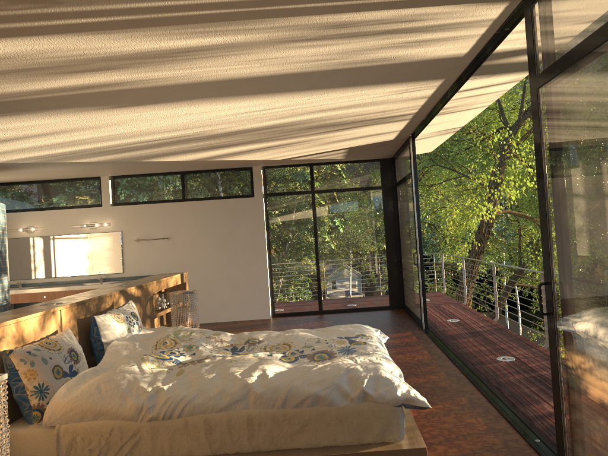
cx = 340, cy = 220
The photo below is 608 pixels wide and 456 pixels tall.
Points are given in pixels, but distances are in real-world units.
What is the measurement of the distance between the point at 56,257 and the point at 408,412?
7.36m

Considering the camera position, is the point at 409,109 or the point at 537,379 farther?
the point at 409,109

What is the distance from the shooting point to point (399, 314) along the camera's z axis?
8.02 meters

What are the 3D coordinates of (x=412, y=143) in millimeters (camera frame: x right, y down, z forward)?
(946, -1004, 6867)

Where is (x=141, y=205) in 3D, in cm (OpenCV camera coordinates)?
(-323, -24, 848)

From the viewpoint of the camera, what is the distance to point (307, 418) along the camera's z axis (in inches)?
102

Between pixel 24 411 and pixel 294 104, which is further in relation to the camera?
pixel 294 104

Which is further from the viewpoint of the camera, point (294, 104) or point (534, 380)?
point (534, 380)

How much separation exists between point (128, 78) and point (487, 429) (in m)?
2.95

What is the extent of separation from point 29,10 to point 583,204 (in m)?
2.26

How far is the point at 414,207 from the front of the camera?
6.78 metres

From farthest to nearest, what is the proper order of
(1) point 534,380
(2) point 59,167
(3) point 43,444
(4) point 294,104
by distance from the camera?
(2) point 59,167 > (1) point 534,380 > (4) point 294,104 > (3) point 43,444

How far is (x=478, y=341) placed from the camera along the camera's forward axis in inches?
230

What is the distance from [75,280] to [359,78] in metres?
6.84

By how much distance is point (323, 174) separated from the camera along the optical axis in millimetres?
8658

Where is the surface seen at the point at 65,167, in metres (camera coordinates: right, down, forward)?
(-2.51, -0.48, 4.79)

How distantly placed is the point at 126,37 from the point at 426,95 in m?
2.92

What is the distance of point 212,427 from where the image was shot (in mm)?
2581

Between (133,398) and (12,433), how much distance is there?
23.5 inches

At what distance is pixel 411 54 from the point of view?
3.27m

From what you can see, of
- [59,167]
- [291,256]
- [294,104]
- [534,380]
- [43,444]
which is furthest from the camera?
[291,256]

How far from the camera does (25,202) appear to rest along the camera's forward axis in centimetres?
854

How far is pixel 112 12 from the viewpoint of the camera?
1934 millimetres
